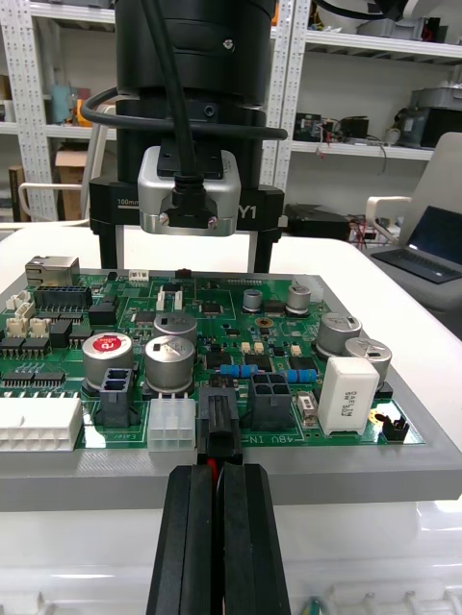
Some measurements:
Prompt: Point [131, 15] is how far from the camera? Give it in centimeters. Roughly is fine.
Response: 19 centimeters

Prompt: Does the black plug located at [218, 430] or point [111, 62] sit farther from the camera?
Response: point [111, 62]

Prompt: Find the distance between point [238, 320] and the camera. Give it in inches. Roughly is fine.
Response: 8 inches

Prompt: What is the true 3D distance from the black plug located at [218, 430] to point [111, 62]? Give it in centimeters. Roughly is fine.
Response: 297 centimeters

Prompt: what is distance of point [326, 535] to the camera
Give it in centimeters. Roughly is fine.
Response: 13 centimeters

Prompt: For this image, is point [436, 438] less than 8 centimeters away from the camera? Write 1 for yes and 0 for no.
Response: 0

